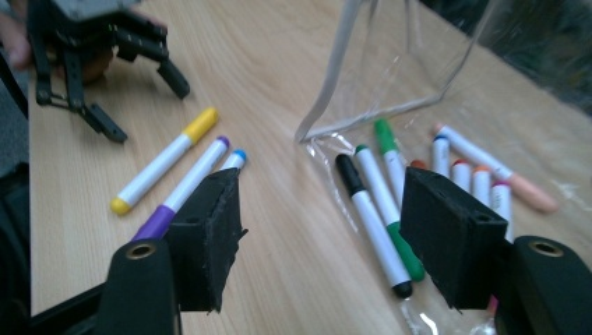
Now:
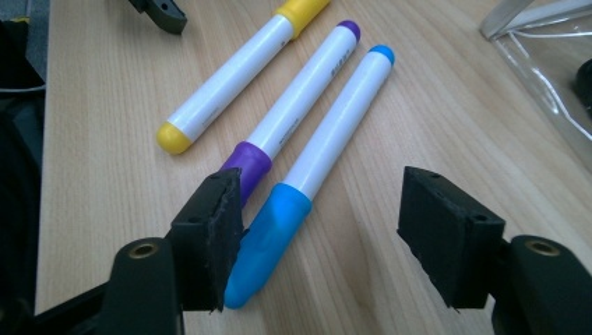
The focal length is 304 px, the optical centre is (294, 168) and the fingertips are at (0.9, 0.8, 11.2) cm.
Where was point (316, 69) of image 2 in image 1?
[204, 162]
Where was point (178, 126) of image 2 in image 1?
[123, 198]
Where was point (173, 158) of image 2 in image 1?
[119, 217]
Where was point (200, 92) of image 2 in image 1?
[137, 178]
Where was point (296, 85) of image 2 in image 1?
[192, 172]
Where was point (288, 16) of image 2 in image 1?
[188, 134]
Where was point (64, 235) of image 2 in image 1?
[49, 266]
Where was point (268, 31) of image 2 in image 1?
[177, 143]
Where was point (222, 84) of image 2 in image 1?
[151, 172]
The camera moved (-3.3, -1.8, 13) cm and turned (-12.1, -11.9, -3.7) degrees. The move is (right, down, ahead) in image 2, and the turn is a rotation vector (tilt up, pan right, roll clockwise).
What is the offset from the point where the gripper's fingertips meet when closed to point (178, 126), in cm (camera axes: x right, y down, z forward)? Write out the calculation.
In image 1: (123, 198)
Lens distortion: small
Corrected for the turn = (123, 198) rotated by (12.1, 11.9, 3.7) degrees = (198, 125)
Shift in x = 198 − 178 = 20 px
Pixels from centre = 198 − 294 = -96 px
Depth = (focal length × move right − pixels from centre × move ahead) ÷ shift = (304 × (-3.3) − (-96) × 13) ÷ 20 = (-1003.2 − (-1248)) ÷ 20 = 244.8 ÷ 20 = 12.2 cm
Right of the camera = (x − centre x) × depth ÷ focal length = (178 − 294) × 12.2 ÷ 304 = -4.7 cm
Down from the camera = (y − centre y) × depth ÷ focal length = (126 − 168) × 12.2 ÷ 304 = -1.7 cm
Offset = (right, down, depth) − fingertips = (-4.7, -1.7, 12.2) − (0.9, 0.8, 11.2) = (-5.6, -2.5, 1.0) cm
Would closing now pinch that exact spot? no
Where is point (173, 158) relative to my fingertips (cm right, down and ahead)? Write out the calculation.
In image 1: (119, 217)
Lens distortion: small, but the shift is too small to rely on once the turn is undone
Estimated depth ≈ 14.1 cm
Right of the camera = (x − centre x) × depth ÷ focal length = (173 − 294) × 14.1 ÷ 304 = -5.6 cm
Down from the camera = (y − centre y) × depth ÷ focal length = (158 − 168) × 14.1 ÷ 304 = -0.5 cm
Offset = (right, down, depth) − fingertips = (-5.6, -0.5, 14.1) − (0.9, 0.8, 11.2) = (-6.5, -1.3, 2.9) cm
Would closing now pinch that exact spot? no
